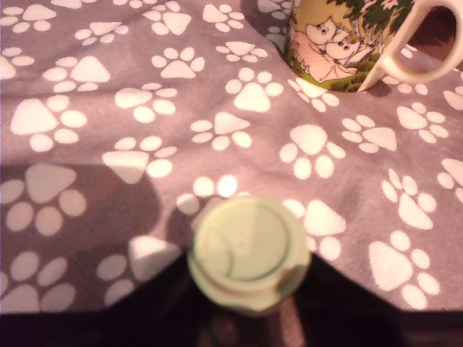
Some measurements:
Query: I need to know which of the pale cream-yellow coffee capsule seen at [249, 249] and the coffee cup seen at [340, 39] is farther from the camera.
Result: The coffee cup is the more distant one.
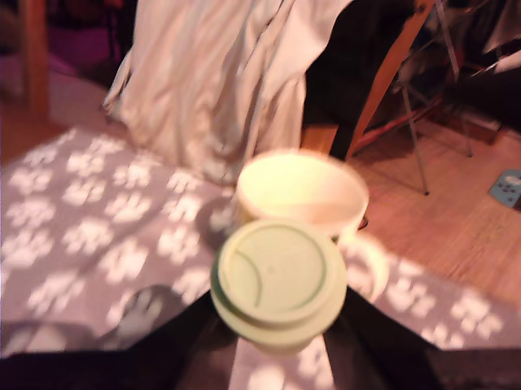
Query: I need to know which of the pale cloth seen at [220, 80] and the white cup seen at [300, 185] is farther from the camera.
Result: The pale cloth is the more distant one.
